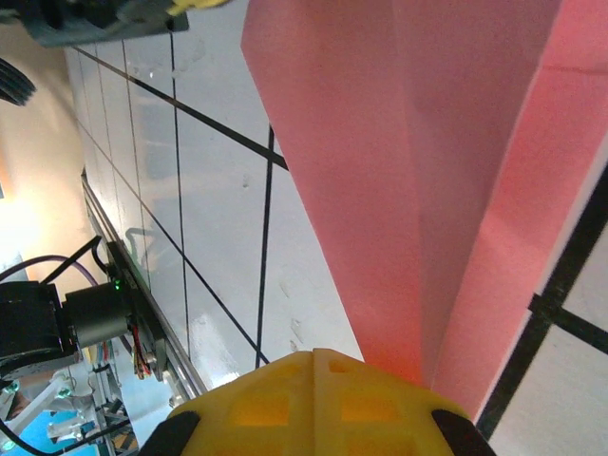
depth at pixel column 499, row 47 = 7 centimetres.
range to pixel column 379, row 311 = 11 centimetres.
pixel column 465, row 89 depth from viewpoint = 7 centimetres.
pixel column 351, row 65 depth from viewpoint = 10 centimetres.
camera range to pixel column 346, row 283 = 12 centimetres.
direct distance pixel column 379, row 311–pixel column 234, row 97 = 10 centimetres.
